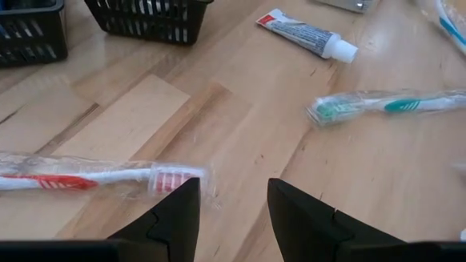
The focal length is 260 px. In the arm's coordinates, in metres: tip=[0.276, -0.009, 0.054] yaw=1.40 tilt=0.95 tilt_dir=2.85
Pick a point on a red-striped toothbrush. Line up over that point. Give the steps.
Red-striped toothbrush: at (74, 178)
Going straight down, the gripper lands at: (212, 232)
Gap right in the image ≈ -0.085 m
Gap up in the image ≈ 0.025 m
Image right, in the arm's axes = (cos(yaw), sin(yaw)) = (cos(1.40), sin(1.40)) = (0.170, 0.985)
Image up, in the arm's axes = (-sin(yaw), cos(yaw)) = (-0.985, 0.170)
Move = gap right × image right + gap up × image up = -0.085 × (0.170, 0.985) + 0.025 × (-0.985, 0.170) = (-0.039, -0.079) m
New position = tip + move = (0.276, -0.009) + (-0.039, -0.079) = (0.237, -0.088) m
Length of the move = √((-0.039)² + (-0.079)²) = 0.088 m
Already lined up (within 0.02 m)? 0.088 ≥ 0.02, so no
